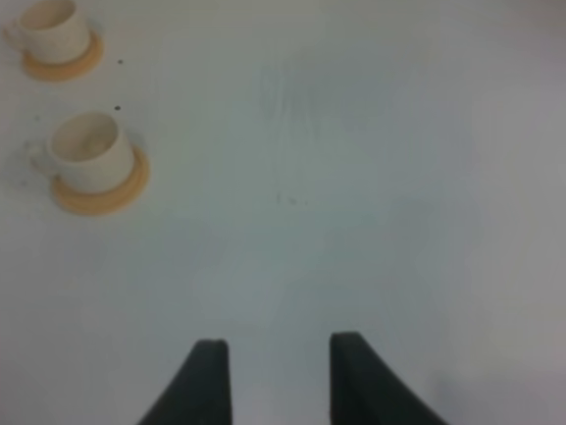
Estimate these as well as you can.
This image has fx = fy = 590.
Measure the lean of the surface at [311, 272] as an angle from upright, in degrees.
90°
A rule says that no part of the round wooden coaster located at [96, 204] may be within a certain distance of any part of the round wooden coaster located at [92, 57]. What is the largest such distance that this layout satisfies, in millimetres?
128 mm
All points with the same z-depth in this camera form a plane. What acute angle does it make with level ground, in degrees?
37°
